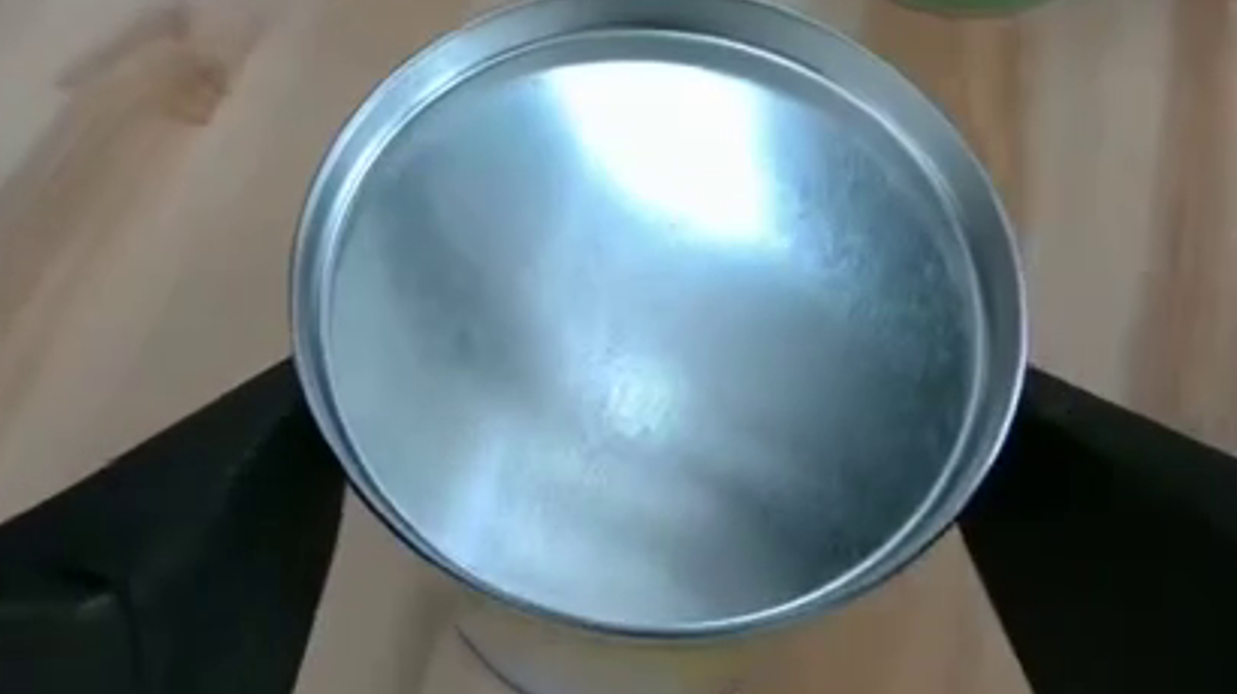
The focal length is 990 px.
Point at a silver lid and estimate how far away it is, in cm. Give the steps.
Pixel: (656, 393)
Edge pixels: (457, 33), (857, 596)
Apparent size = sqrt((857 - 457)**2 + (596 - 33)**2) = 691 px
Actual size ~ 6.5 cm
Distance = focal length * actual size / apparent size = 990 * 6.5 / 691 = 9.3 cm
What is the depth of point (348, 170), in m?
0.10
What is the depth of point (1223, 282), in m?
0.20
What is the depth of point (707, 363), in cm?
9.1
